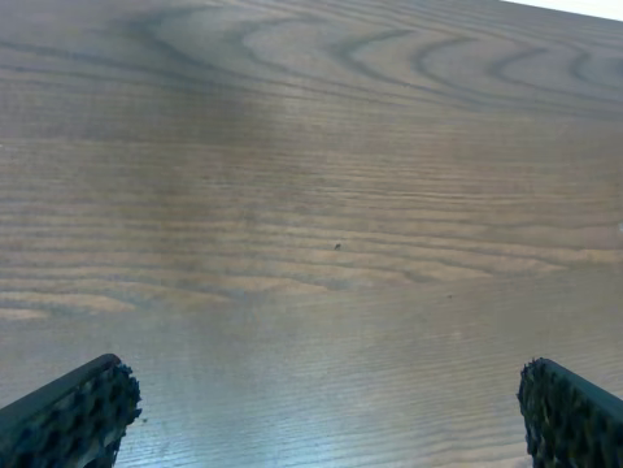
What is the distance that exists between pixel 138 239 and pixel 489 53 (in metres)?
0.45

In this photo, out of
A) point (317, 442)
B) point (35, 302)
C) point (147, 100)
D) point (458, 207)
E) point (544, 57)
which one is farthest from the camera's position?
point (544, 57)

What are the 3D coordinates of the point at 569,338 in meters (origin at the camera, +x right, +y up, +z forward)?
(0.281, -0.114, 0.443)

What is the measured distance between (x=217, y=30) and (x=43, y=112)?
172mm

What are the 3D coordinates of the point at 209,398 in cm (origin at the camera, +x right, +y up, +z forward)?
(-8.0, -13.0, 33.7)

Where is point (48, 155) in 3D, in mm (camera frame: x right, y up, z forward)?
(-210, 63, 345)

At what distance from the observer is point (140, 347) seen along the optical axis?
13.06 inches

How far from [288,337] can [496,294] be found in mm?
224

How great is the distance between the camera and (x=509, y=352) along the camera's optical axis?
420mm

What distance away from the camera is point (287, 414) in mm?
350

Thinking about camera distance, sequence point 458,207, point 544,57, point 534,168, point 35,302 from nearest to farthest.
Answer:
1. point 35,302
2. point 458,207
3. point 534,168
4. point 544,57

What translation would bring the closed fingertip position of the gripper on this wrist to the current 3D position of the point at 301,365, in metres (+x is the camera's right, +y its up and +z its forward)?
(-0.011, -0.079, 0.266)

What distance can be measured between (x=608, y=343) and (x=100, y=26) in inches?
24.04

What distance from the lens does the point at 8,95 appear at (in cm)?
34.7

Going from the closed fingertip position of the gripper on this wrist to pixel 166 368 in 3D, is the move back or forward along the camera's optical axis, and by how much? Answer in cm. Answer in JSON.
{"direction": "forward", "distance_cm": 23.8}

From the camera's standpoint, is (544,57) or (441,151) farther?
(544,57)

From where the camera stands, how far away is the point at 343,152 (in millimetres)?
419

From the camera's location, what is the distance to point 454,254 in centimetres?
42.8

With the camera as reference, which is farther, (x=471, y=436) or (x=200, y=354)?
(x=471, y=436)

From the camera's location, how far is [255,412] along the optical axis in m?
0.34

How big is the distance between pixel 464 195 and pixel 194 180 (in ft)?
0.91

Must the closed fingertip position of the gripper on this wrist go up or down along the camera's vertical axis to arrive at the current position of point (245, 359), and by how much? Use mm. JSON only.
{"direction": "down", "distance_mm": 69}

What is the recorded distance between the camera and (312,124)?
16.39 inches

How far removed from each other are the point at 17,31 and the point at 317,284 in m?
0.33

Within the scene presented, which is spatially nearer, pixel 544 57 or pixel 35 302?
pixel 35 302

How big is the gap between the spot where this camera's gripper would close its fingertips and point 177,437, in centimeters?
28.0

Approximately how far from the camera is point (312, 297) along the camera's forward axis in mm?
377
